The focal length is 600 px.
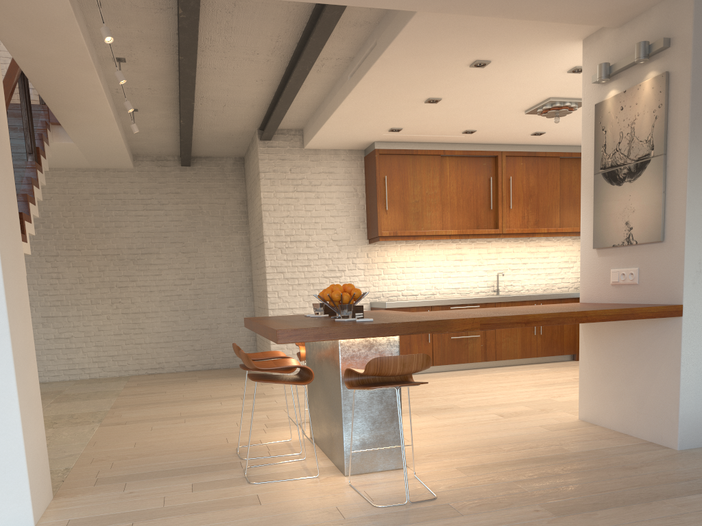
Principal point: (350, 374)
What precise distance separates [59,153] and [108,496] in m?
5.48

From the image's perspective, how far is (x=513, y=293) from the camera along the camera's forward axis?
327 inches

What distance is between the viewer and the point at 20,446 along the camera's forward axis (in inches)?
115

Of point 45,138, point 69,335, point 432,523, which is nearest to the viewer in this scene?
point 432,523

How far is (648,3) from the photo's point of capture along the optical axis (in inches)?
143

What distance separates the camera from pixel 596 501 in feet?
9.81

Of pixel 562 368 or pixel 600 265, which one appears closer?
pixel 600 265

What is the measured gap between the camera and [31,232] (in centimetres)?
532

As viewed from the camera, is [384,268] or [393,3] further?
[384,268]

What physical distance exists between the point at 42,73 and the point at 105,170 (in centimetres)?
364

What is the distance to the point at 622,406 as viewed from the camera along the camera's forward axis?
4239 mm

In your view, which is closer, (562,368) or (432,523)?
(432,523)

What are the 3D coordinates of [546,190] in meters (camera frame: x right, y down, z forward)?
(2.54, -2.40, 7.77)

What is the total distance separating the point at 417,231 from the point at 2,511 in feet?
18.5

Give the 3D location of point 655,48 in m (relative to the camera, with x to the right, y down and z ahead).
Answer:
(1.85, -1.98, 3.63)

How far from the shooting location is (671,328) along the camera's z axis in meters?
3.75

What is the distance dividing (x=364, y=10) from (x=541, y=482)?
11.3 ft

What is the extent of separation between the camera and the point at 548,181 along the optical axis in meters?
7.76

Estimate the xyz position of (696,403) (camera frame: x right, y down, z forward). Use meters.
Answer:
(2.18, 0.19, 3.77)

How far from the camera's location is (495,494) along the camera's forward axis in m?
3.15

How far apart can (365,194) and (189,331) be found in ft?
10.6

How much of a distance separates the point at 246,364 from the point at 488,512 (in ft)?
5.18

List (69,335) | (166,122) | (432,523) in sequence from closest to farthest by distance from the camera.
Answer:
(432,523), (166,122), (69,335)
